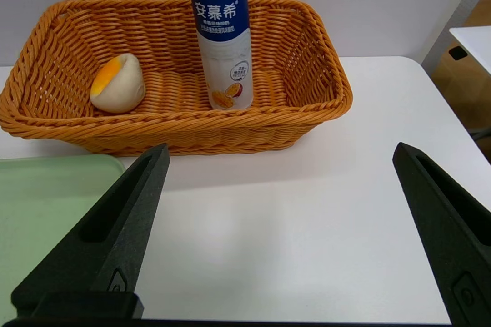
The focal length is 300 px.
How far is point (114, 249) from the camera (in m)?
0.076
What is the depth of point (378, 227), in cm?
29.9
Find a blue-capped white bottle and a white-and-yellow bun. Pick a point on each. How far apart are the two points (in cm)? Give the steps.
Blue-capped white bottle: at (225, 59), depth ≈ 27.7 cm
White-and-yellow bun: at (117, 84), depth ≈ 31.2 cm
Difference across the image ≈ 11.8 cm
Depth difference = 31.2 − 27.7 = 3.5 cm
Total distance = √(difference across the image² + depth difference²) = √(11.8² + 3.5²) = 12.3 cm
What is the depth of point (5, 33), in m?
0.358
